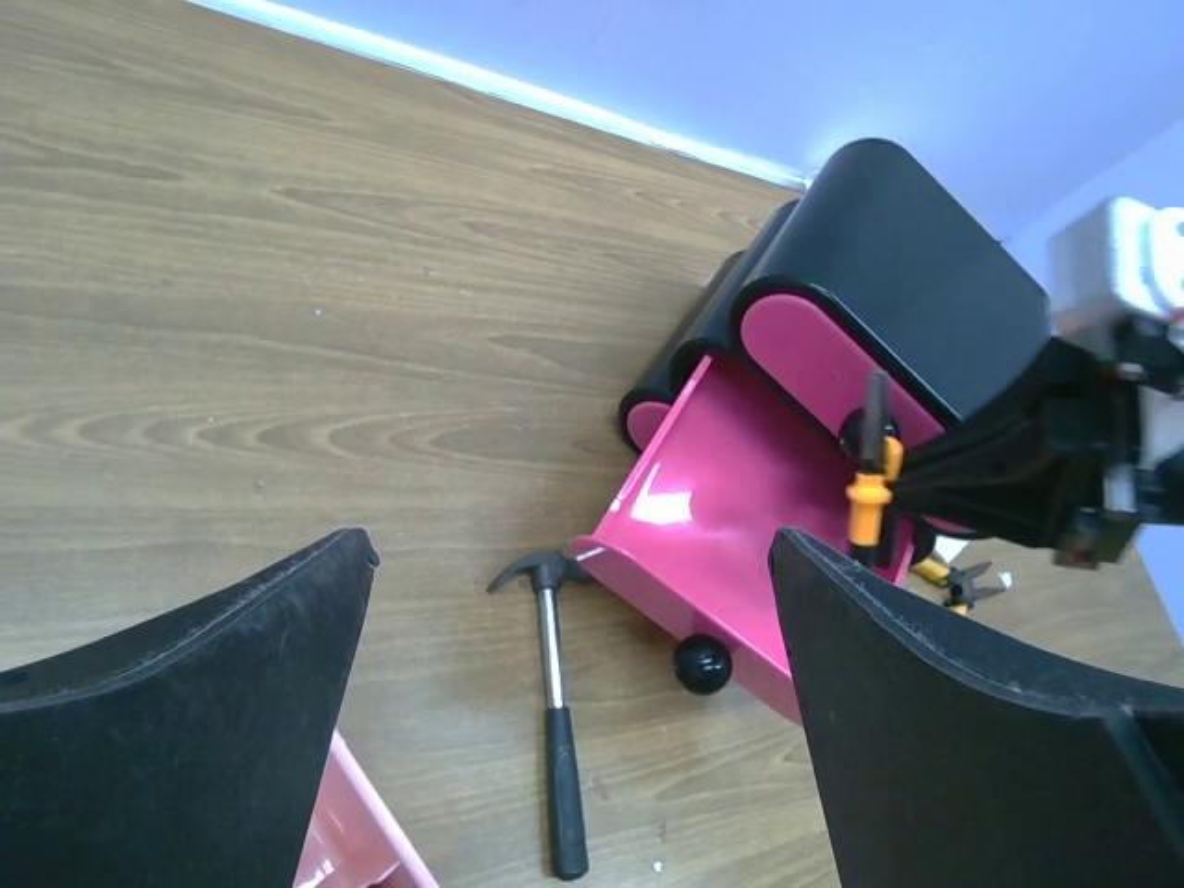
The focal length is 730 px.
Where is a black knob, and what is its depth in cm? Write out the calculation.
Position in the image: (700, 655)
Opposite edges: (703, 635), (703, 694)
Size in pixels = 694 − 635 = 59 px
True size ≈ 2.9 cm
Depth = focal length × true size / size in pixels = 730 × 2.9 / 59 = 35.9 cm
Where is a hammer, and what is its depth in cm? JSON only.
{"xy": [548, 568], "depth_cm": 41.0}
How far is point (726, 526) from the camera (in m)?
0.424
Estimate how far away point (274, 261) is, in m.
0.422
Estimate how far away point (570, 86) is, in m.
0.614
